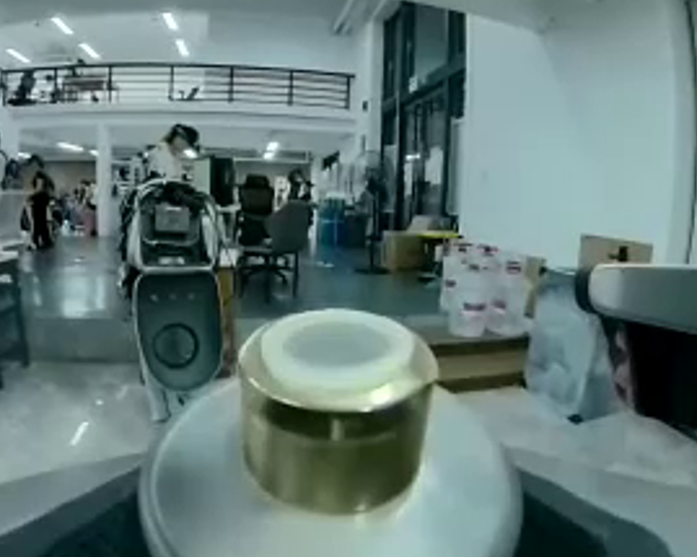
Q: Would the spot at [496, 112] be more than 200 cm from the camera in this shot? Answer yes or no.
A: yes
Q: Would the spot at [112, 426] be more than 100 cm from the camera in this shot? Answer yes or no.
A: yes
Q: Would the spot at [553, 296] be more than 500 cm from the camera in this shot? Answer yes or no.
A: no
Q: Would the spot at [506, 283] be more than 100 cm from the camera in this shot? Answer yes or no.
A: yes
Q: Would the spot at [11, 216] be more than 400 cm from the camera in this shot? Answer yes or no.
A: no
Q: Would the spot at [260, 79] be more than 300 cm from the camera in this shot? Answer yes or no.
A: yes
